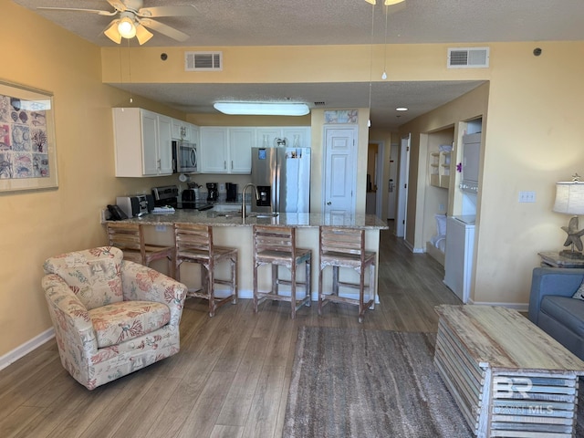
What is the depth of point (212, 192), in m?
6.406
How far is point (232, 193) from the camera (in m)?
6.402
